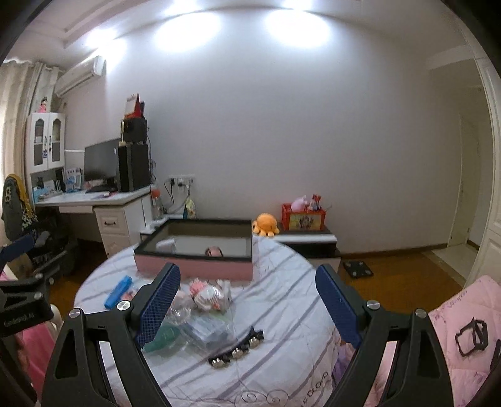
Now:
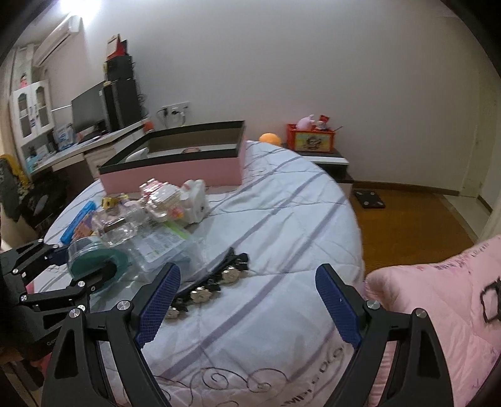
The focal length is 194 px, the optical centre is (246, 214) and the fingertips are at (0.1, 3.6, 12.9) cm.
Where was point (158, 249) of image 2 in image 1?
[209, 328]
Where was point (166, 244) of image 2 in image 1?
[213, 326]
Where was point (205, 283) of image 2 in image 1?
[239, 347]
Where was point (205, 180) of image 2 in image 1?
[230, 280]
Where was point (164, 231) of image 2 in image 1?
[209, 317]
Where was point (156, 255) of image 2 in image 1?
[208, 332]
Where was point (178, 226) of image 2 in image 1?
[217, 313]
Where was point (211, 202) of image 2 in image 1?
[233, 294]
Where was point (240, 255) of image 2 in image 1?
[258, 331]
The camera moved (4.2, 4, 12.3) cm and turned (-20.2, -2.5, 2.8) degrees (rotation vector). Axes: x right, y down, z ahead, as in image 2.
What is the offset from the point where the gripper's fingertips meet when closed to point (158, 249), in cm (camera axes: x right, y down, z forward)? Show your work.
Same point in image 1: (209, 328)
Lens distortion: significant, but it mostly cancels in the depth
Without the rotation = (209, 328) rotated by (20.2, 2.5, -2.8) degrees = (225, 250)
Disparity in x = 225 - 158 = 67 px
Pixels from centre = 225 - 246 = -21 px
Depth = (focal length * move right - pixels from centre * move ahead) / disparity = (194 * 4.2 - (-21) * 12.3) / 67 = (814.8 - (-258.3)) / 67 = 1073.1 / 67 = 16.0 cm
Right of the camera ≈ -7.9 cm
Down from the camera ≈ 3.1 cm
From the fingertips = (right, down, depth) - fingertips = (-7.9, 3.1, 16.0) - (0.1, 3.6, 12.9) = (-8.0, -0.5, 3.1) cm
If I closed now, would that point be between the fingertips? no
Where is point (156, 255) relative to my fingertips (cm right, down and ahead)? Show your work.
Same point in image 1: (208, 332)
Lens distortion: significant, but it mostly cancels in the depth
Without the rotation = (208, 332) rotated by (20.2, 2.5, -2.8) degrees = (225, 253)
Disparity in x = 225 - 156 = 69 px
Pixels from centre = 225 - 246 = -21 px
Depth = (focal length * move right - pixels from centre * move ahead) / disparity = (194 * 4.2 - (-21) * 12.3) / 69 = (814.8 - (-258.3)) / 69 = 1073.1 / 69 = 15.6 cm
Right of the camera ≈ -8.1 cm
Down from the camera ≈ 3.6 cm
From the fingertips = (right, down, depth) - fingertips = (-8.1, 3.6, 15.6) - (0.1, 3.6, 12.9) = (-8.2, 0.0, 2.7) cm
If I closed now, would that point be between the fingertips? no
